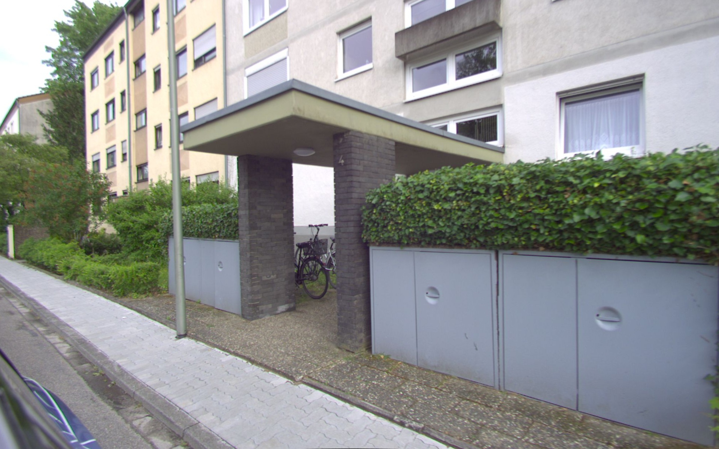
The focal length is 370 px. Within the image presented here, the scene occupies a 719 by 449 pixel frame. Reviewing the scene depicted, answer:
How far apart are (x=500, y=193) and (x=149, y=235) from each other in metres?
9.49

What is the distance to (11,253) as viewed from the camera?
16.6 m

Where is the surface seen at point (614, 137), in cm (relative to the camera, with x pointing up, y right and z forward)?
(136, 428, 612)

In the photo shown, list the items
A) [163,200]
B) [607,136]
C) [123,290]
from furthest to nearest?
[163,200], [123,290], [607,136]

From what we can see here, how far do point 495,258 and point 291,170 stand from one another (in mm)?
3521

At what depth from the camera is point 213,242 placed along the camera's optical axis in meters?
6.35

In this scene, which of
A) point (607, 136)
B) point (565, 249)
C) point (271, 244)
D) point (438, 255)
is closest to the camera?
point (565, 249)

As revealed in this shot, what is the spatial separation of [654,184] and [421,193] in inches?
64.8

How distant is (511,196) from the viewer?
9.27 feet

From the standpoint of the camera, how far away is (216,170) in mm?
14125

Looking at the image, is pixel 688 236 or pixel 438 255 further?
pixel 438 255

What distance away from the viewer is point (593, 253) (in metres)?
2.52

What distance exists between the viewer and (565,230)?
2579mm

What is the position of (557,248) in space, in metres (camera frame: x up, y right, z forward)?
(-0.17, 1.45, 2.67)

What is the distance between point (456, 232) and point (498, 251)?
351 mm

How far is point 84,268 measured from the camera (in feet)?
27.1

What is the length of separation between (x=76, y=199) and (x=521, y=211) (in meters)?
15.1

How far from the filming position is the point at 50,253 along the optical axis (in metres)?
11.1

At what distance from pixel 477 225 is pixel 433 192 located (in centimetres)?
50

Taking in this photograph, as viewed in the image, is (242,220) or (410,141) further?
(242,220)

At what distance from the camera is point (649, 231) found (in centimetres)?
226

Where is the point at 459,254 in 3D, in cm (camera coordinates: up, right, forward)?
(-26, 90, 319)

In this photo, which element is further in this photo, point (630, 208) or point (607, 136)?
point (607, 136)
